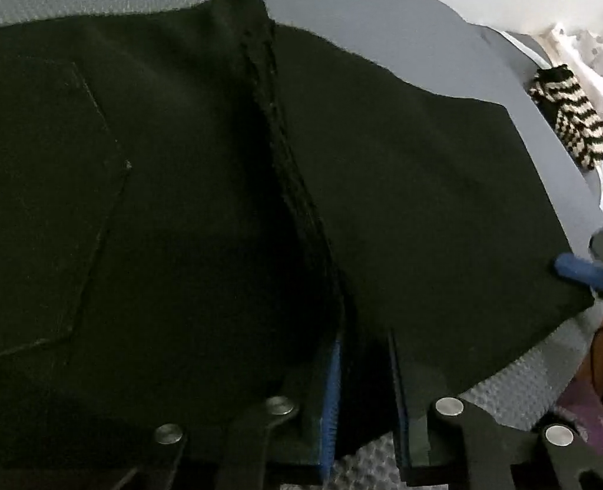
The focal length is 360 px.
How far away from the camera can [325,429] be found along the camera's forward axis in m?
0.070

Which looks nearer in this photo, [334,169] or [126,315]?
[126,315]

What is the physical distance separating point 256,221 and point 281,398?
79 millimetres

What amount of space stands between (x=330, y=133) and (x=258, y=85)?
0.048 metres

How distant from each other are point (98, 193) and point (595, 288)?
0.318 m

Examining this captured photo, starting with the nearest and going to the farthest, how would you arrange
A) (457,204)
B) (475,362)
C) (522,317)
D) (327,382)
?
(327,382) → (475,362) → (522,317) → (457,204)

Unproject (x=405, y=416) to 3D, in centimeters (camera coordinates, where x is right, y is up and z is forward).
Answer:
(2.2, -3.9, 7.3)

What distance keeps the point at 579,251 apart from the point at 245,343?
0.364 meters

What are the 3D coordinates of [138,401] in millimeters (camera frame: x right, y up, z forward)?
(-51, -46, 95)

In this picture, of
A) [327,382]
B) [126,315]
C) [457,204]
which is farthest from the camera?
[457,204]

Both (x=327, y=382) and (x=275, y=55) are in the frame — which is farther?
(x=275, y=55)

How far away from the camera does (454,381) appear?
0.484 feet

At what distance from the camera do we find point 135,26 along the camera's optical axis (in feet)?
0.514

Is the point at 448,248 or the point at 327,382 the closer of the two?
the point at 327,382

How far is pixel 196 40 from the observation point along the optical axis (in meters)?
0.168

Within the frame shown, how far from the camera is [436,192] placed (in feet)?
0.695

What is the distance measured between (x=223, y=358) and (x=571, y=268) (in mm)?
247

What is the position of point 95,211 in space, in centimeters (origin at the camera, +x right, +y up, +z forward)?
(-7.4, 1.1, 11.4)

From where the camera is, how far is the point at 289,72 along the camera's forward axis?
19.9 centimetres

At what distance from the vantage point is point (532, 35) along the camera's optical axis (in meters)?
0.763

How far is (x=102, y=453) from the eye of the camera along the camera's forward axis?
0.081 m

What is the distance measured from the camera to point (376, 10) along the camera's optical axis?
345 millimetres

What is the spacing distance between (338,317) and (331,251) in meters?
0.033
